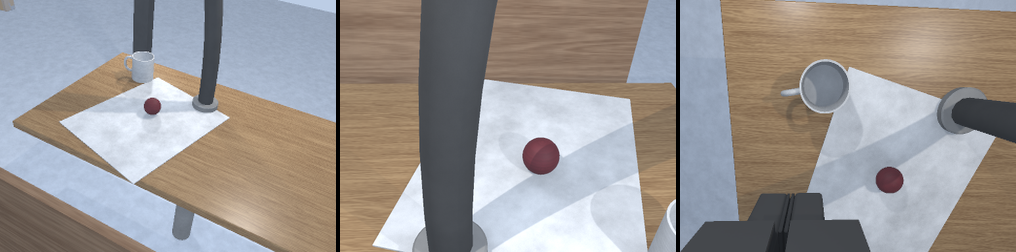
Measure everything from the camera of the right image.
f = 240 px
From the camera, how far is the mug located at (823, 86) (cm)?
47.5 cm
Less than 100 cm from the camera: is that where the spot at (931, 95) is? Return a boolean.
True
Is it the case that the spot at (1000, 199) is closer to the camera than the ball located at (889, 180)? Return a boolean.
False
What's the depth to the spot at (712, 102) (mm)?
1164 mm
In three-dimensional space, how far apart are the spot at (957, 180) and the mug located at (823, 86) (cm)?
36.1 cm
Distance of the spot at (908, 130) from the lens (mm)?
517 mm
